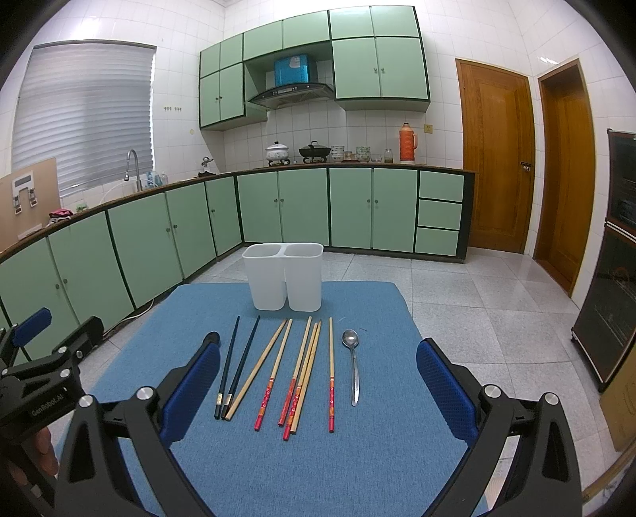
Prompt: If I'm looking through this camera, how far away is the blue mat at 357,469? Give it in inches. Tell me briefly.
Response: Close to 8 in.

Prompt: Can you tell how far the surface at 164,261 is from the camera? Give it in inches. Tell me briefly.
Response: Estimated at 59 in.

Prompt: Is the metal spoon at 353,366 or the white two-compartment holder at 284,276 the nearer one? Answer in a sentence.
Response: I'd say the metal spoon.

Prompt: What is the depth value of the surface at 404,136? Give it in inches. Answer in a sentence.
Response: The surface at 404,136 sits about 64 in away.

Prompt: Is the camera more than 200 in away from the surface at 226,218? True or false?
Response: false

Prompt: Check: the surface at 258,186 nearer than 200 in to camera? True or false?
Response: true

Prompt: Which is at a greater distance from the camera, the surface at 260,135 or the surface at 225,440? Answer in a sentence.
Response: The surface at 260,135 is the farther one.

